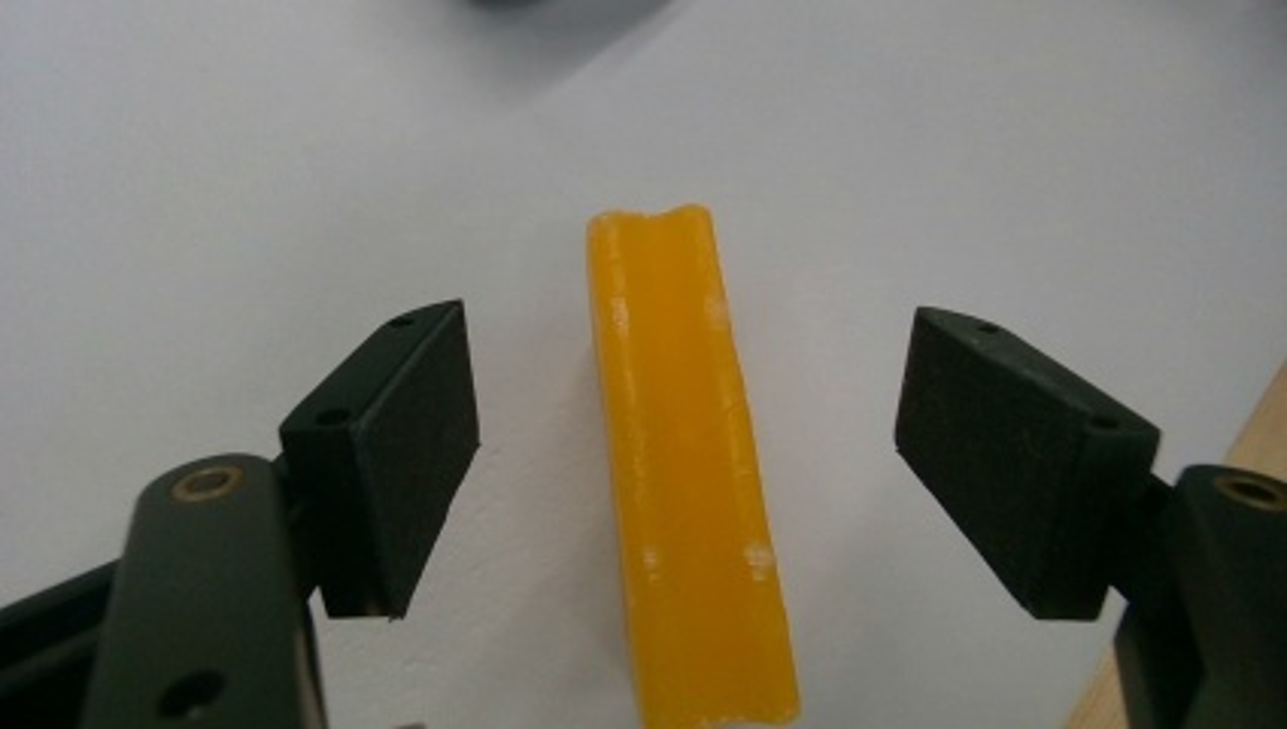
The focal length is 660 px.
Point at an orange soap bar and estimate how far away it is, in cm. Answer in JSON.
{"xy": [699, 566], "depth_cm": 12.6}
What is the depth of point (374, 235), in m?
0.219
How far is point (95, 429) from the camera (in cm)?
19.1
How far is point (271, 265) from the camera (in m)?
0.213
